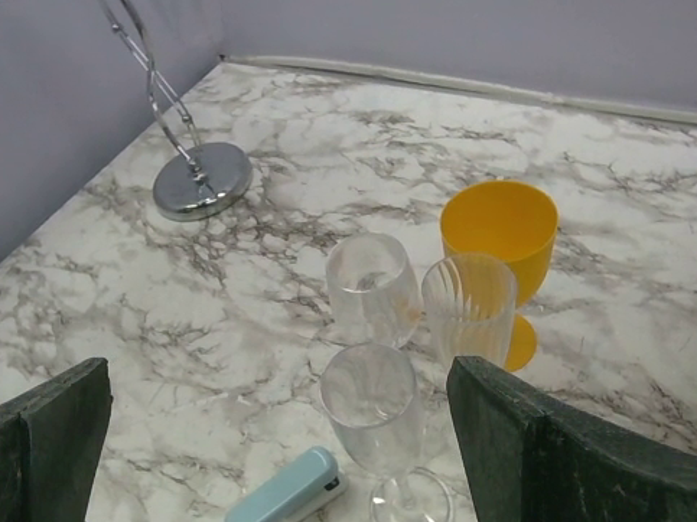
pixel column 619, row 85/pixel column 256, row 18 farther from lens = pixel column 256, row 18
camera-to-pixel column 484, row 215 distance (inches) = 18.0
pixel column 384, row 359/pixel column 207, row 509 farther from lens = pixel column 207, row 509
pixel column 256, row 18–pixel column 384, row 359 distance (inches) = 33.0
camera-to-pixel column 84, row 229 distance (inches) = 31.4
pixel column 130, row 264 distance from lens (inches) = 28.6
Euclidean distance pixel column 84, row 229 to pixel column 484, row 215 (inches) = 23.4
